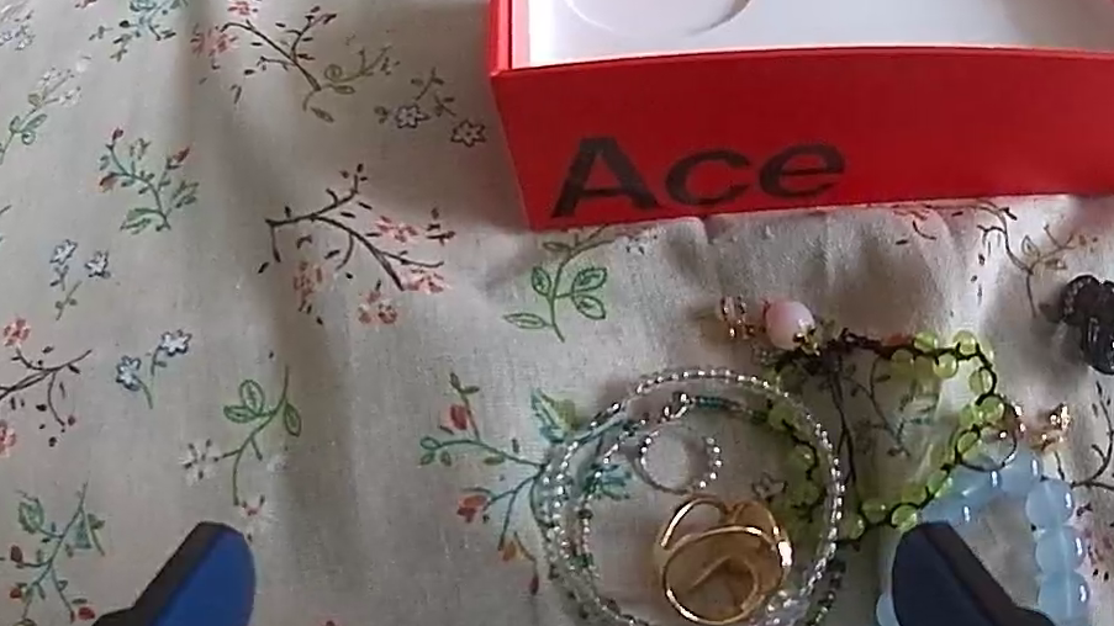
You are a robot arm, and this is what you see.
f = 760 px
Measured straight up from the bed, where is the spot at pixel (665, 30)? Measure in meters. 0.034
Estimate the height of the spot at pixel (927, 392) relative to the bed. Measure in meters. 0.015
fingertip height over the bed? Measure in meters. 0.029
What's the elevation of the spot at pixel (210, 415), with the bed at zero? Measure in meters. 0.000
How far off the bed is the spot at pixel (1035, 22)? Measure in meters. 0.047
